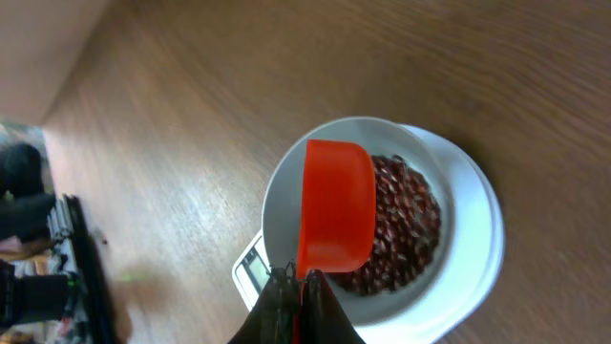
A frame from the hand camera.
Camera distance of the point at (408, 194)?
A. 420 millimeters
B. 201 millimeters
B. 201 millimeters
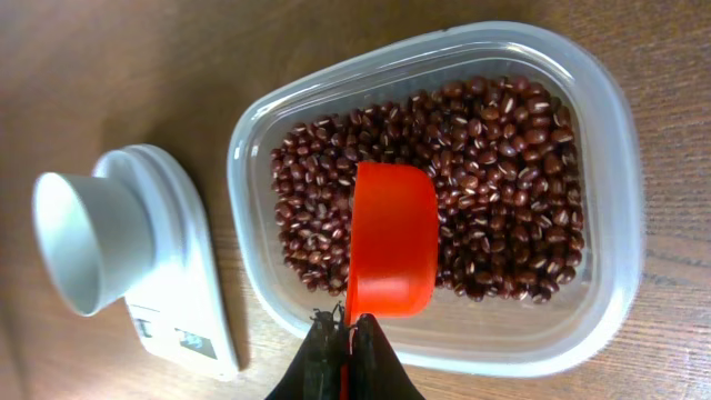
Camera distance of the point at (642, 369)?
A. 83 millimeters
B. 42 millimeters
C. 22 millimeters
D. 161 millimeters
D. 161 millimeters
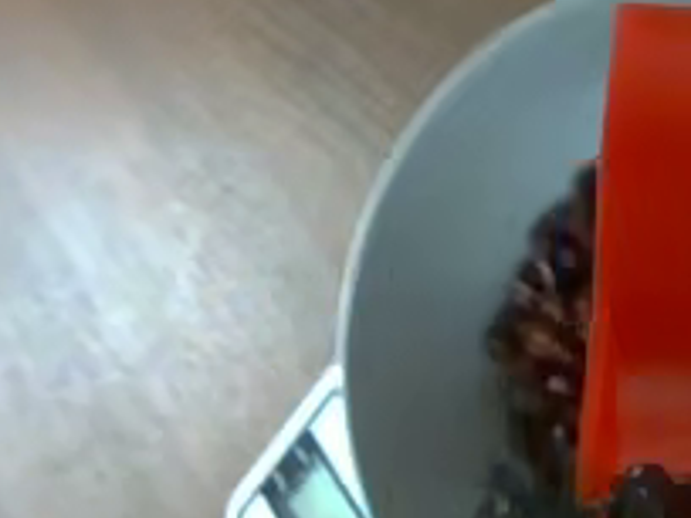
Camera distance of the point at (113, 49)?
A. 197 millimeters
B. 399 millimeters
B. 399 millimeters
